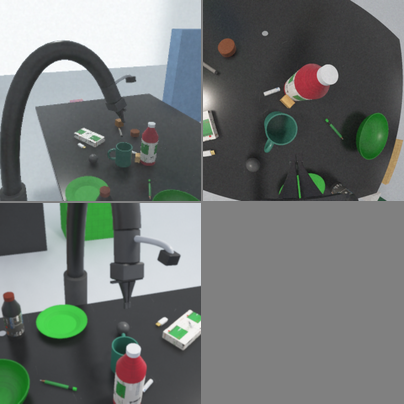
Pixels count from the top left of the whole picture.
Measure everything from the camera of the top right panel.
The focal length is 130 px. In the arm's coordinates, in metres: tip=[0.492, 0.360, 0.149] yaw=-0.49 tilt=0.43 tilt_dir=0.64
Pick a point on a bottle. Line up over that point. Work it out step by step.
Bottle: pixel (310, 82)
Where the gripper would land: (276, 127)
Gap right in the picture ≈ 0.038 m
Gap up in the picture ≈ 0.099 m
Picture right, in the arm's axes = (cos(yaw), sin(yaw)) = (cos(-0.49), sin(-0.49)) = (0.882, -0.471)
Picture up, in the arm's axes = (-sin(yaw), cos(yaw)) = (0.471, 0.882)
Move = gap right × picture right + gap up × picture up = 0.038 × (0.882, -0.471) + 0.099 × (0.471, 0.882) = (0.080, 0.069) m
New position = tip + move = (0.492, 0.360) + (0.080, 0.069) = (0.572, 0.429) m
Distance to move = √(0.080² + 0.069²) = 0.106 m
Already lined up (within 0.02 m)? 0.106 ≥ 0.02, so no
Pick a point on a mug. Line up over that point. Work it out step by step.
Mug: pixel (279, 129)
Where the gripper would land: (276, 127)
Gap right in the picture ≈ 0.007 m
Gap up in the picture ≈ -0.005 m
Picture right, in the arm's axes = (cos(yaw), sin(yaw)) = (cos(-0.49), sin(-0.49)) = (0.882, -0.471)
Picture up, in the arm's axes = (-sin(yaw), cos(yaw)) = (0.471, 0.882)
Move = gap right × picture right + gap up × picture up = 0.007 × (0.882, -0.471) + (-0.005) × (0.471, 0.882) = (0.004, -0.008) m
New position = tip + move = (0.492, 0.360) + (0.004, -0.008) = (0.496, 0.352) m
Distance to move = √(0.004² + (-0.008)²) = 0.009 m
Already lined up (within 0.02 m)? 0.009 < 0.02, so yes
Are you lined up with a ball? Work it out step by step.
Ball: pixel (253, 164)
Where the gripper would land: (276, 127)
Gap right in the picture ≈ -0.068 m
Gap up in the picture ≈ -0.091 m
Picture right, in the arm's axes = (cos(yaw), sin(yaw)) = (cos(-0.49), sin(-0.49)) = (0.882, -0.471)
Picture up, in the arm's axes = (-sin(yaw), cos(yaw)) = (0.471, 0.882)
Move = gap right × picture right + gap up × picture up = -0.068 × (0.882, -0.471) + (-0.091) × (0.471, 0.882) = (-0.103, -0.048) m
New position = tip + move = (0.492, 0.360) + (-0.103, -0.048) = (0.389, 0.312) m
Distance to move = √((-0.103)² + (-0.048)²) = 0.114 m
Lined up (within 0.02 m)? 0.114 ≥ 0.02, so no
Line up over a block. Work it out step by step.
Block: pixel (287, 101)
Where the gripper would land: (276, 127)
Gap right in the picture ≈ 0.027 m
Gap up in the picture ≈ 0.070 m
Picture right, in the arm's axes = (cos(yaw), sin(yaw)) = (cos(-0.49), sin(-0.49)) = (0.882, -0.471)
Picture up, in the arm's axes = (-sin(yaw), cos(yaw)) = (0.471, 0.882)
Move = gap right × picture right + gap up × picture up = 0.027 × (0.882, -0.471) + 0.070 × (0.471, 0.882) = (0.057, 0.049) m
New position = tip + move = (0.492, 0.360) + (0.057, 0.049) = (0.549, 0.409) m
Distance to move = √(0.057² + 0.049²) = 0.075 m
Already lined up (within 0.02 m)? 0.075 ≥ 0.02, so no
